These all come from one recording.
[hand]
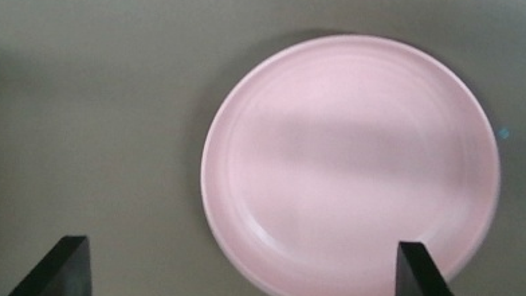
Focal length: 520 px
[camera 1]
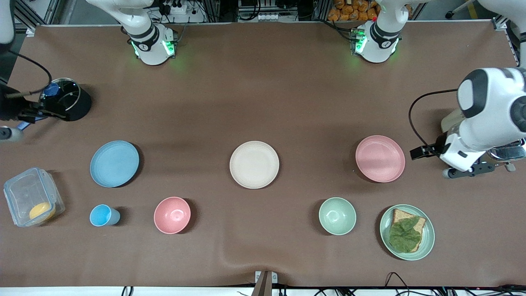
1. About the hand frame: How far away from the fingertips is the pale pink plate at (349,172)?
8.5 inches
